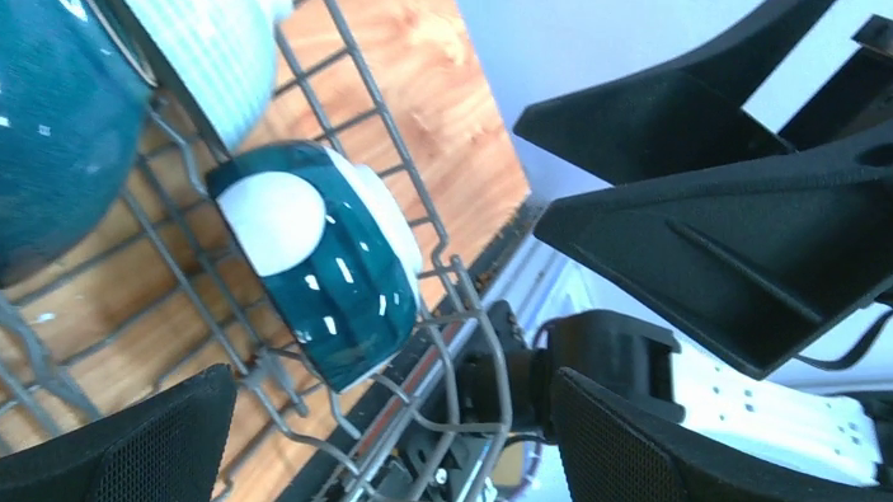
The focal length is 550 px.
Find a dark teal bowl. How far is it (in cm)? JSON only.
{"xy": [320, 230], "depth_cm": 19.8}
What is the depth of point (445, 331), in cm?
43.1
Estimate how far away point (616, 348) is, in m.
0.344
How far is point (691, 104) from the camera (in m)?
0.215
